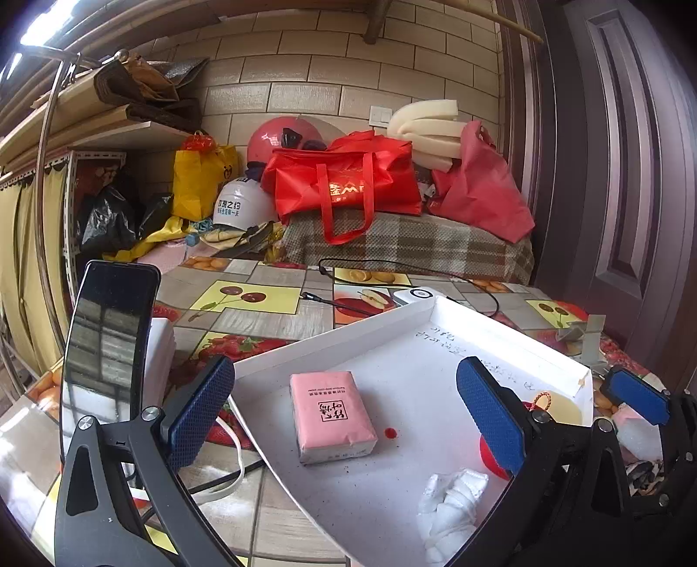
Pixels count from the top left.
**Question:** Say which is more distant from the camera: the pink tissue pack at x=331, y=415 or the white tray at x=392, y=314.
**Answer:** white tray

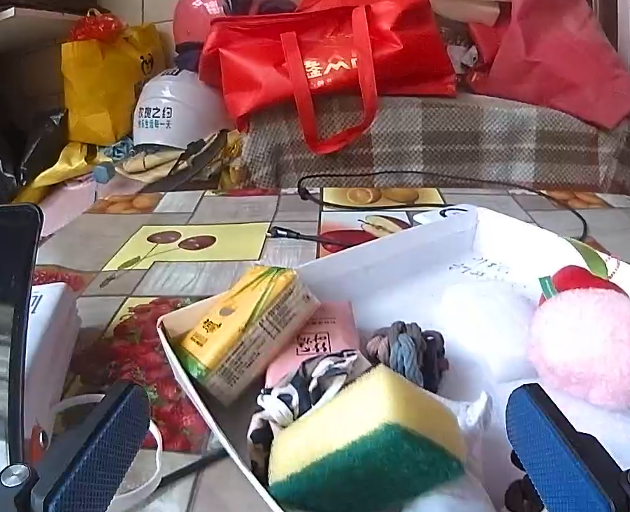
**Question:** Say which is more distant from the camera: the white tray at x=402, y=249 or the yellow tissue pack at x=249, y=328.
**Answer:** white tray

